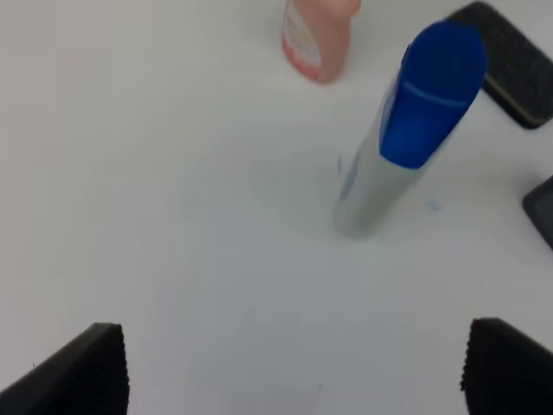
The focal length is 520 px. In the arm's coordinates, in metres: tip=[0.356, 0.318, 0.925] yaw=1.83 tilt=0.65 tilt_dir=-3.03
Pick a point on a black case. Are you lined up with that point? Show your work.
Black case: pixel (509, 60)
Spot straight below the gripper: (247, 339)
Gap right in the picture ~ 0.190 m
Gap up in the picture ~ 0.198 m
Picture right, in the arm's axes = (cos(yaw), sin(yaw)) = (cos(1.83), sin(1.83)) = (-0.256, 0.967)
Picture up, in the arm's axes = (-sin(yaw), cos(yaw)) = (-0.967, -0.256)
Move = gap right * picture right + gap up * picture up = 0.190 * (-0.256, 0.967) + 0.198 * (-0.967, -0.256) = (-0.240, 0.133) m
Goal = tip + move = (0.356, 0.318) + (-0.240, 0.133) = (0.116, 0.451) m
Distance to move = sqrt((-0.240)**2 + 0.133**2) = 0.274 m
Lined up (within 0.02 m)? 0.274 >= 0.02, so no
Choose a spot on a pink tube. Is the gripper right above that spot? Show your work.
Pink tube: pixel (314, 40)
Spot straight below the gripper: (247, 339)
Gap right in the picture ~ 0.042 m
Gap up in the picture ~ 0.195 m
Picture right, in the arm's axes = (cos(yaw), sin(yaw)) = (cos(1.83), sin(1.83)) = (-0.256, 0.967)
Picture up, in the arm's axes = (-sin(yaw), cos(yaw)) = (-0.967, -0.256)
Move = gap right * picture right + gap up * picture up = 0.042 * (-0.256, 0.967) + 0.195 * (-0.967, -0.256) = (-0.199, -0.009) m
Goal = tip + move = (0.356, 0.318) + (-0.199, -0.009) = (0.157, 0.309) m
Distance to move = sqrt((-0.199)**2 + (-0.009)**2) = 0.199 m
Lined up (within 0.02 m)? 0.199 >= 0.02, so no
